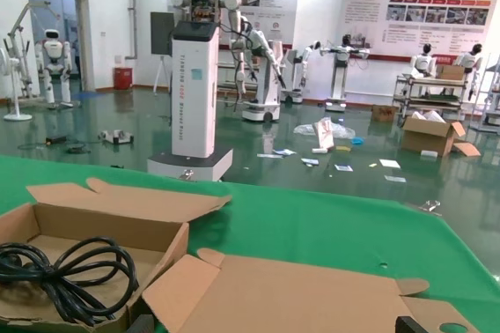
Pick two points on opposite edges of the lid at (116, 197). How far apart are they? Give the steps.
Actual size ≈ 31.4 cm
Edge pixels: (28, 186), (212, 210)
Size in pixels = √((212 − 28)² + (210 − 186)²) = 186 px
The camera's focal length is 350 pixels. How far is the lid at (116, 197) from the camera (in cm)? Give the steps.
Depth = focal length × actual size ÷ size in pixels = 350 × 31.4 ÷ 186 = 59.1 cm
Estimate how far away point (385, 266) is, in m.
0.524
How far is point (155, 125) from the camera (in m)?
4.846
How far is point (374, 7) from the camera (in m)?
6.106
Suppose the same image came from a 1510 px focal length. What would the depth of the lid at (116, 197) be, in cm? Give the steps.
Depth = focal length × actual size ÷ size in pixels = 1510 × 31.4 ÷ 186 = 254.9 cm
